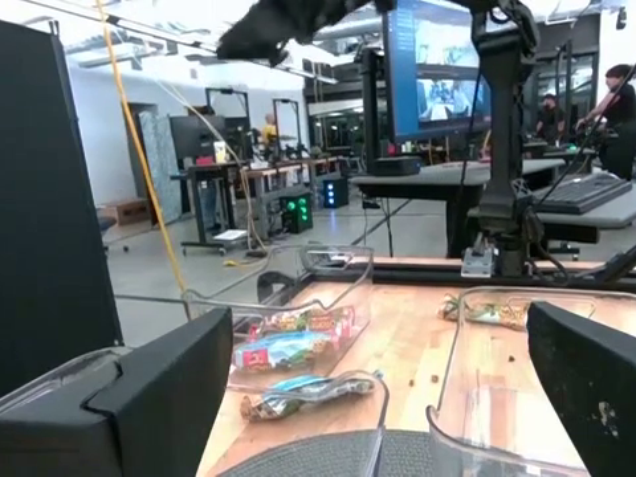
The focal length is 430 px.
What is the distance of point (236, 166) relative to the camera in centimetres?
390.9

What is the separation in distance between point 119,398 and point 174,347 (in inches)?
0.75

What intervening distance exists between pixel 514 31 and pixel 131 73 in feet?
17.662

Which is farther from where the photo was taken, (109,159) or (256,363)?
(109,159)

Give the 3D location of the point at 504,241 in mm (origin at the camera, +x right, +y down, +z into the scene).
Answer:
(316, 6, 714)

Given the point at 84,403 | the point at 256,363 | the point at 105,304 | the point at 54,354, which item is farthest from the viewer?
the point at 105,304

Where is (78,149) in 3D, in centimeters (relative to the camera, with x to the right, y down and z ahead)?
(-121.9, -45.6, 224.0)

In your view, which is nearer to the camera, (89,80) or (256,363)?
(256,363)

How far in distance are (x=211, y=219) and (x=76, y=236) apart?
2.014 m

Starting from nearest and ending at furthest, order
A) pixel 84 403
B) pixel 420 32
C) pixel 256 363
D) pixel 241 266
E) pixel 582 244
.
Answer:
pixel 84 403 → pixel 256 363 → pixel 582 244 → pixel 420 32 → pixel 241 266

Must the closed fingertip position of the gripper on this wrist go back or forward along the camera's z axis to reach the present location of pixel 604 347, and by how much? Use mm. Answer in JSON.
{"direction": "back", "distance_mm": 32}

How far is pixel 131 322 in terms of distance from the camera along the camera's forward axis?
2745mm

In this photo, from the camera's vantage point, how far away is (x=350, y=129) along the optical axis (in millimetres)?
5025

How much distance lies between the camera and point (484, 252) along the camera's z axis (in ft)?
2.568

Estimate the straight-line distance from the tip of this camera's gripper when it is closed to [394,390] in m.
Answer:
0.377

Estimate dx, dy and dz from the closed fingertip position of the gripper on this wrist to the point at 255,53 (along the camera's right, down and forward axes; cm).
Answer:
(-7.8, -20.7, 33.0)

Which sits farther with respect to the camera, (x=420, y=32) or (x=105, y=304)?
(x=105, y=304)

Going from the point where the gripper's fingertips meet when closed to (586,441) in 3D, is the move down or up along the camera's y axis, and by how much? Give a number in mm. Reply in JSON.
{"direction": "down", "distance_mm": 20}

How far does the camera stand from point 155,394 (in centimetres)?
7.1

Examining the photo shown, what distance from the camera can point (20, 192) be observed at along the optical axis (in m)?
1.959

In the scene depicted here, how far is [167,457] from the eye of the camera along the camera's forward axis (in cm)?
7.5

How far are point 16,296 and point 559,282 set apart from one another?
6.995 ft

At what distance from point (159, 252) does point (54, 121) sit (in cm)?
251.8

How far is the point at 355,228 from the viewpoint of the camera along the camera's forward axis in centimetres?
432.8

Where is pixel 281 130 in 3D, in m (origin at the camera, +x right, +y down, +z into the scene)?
(-0.406, -1.220, 4.893)

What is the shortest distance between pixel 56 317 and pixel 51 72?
3.836 feet

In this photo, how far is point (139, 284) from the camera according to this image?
3492mm
